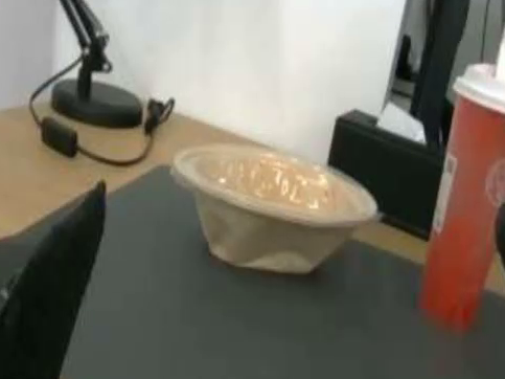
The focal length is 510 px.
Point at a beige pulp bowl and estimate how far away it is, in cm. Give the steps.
Pixel: (276, 213)
Opposite edges: (196, 198), (361, 224)
Size in the image = √((361 - 196)² + (224 - 198)²) = 167 px
Real size ≈ 15.8 cm
Depth = focal length · real size / size in the image = 510 · 15.8 / 167 = 48.3 cm
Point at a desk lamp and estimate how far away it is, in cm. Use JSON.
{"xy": [84, 99], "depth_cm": 80.2}
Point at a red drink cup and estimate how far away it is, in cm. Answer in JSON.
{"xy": [488, 157], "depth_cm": 46.9}
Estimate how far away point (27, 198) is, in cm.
54.0
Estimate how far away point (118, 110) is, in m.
0.81
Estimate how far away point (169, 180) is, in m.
0.67
